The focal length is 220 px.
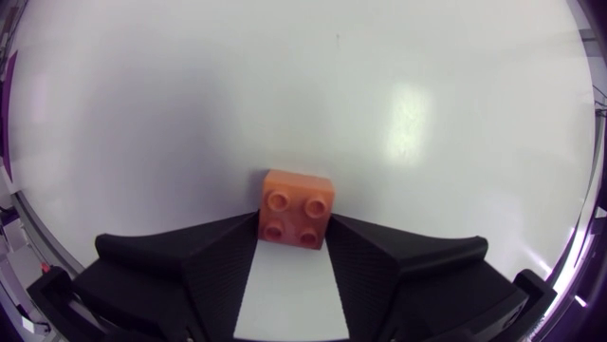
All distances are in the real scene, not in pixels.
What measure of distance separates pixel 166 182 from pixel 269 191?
65 mm

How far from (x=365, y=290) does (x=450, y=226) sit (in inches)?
3.64

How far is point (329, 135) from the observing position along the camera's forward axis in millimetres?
105

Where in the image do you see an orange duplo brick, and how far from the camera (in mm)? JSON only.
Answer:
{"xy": [296, 206], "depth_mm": 115}

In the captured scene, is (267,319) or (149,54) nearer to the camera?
(149,54)

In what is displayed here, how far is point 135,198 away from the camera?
0.386ft

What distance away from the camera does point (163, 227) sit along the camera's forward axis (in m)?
0.121

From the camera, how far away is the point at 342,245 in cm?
9.3

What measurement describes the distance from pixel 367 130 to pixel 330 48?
0.045m

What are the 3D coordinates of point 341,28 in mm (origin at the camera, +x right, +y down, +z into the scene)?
(24, -67, 94)

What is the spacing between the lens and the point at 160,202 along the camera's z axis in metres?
0.117

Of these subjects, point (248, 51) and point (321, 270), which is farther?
point (321, 270)

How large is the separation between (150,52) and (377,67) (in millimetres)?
132

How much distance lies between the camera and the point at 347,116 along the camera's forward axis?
103 mm

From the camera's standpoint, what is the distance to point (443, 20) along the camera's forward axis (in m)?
0.088

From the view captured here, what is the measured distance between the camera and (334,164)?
0.108 meters

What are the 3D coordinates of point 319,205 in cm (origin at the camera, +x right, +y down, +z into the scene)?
(1.3, 2.4, 11.3)
